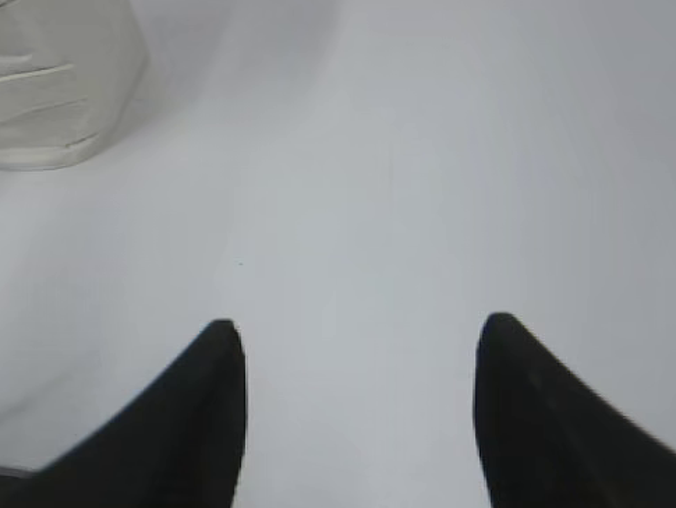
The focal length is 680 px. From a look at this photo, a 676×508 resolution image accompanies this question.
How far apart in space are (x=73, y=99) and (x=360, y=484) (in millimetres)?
278

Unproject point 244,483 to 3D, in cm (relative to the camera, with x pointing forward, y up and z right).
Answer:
(32.0, -10.4, -4.2)

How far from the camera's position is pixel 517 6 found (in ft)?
1.724

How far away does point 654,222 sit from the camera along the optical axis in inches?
15.54

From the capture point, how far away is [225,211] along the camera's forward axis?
0.415 metres

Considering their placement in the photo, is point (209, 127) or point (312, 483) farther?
point (209, 127)

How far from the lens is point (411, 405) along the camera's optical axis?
0.336 metres

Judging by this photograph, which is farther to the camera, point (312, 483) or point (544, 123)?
point (544, 123)

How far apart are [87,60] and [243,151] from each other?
0.104 meters

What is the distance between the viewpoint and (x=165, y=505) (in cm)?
7.8

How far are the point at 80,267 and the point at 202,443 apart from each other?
328mm

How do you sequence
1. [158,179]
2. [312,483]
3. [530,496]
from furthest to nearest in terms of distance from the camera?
[158,179] → [312,483] → [530,496]

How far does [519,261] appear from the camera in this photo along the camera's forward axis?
0.383 m

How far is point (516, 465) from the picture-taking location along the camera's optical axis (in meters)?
0.097

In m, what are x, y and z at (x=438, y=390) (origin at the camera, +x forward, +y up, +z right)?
(0.341, -0.067, 0.050)

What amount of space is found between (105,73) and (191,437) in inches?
15.32

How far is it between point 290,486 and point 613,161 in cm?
27.7

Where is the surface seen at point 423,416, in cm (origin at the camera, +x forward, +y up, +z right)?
(33.3, -7.9, 4.1)

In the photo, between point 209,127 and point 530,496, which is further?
point 209,127

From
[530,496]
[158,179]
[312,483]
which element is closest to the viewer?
[530,496]

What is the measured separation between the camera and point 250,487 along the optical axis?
0.318 meters

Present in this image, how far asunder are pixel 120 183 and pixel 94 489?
38.1 centimetres

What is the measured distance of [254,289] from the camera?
0.381 metres
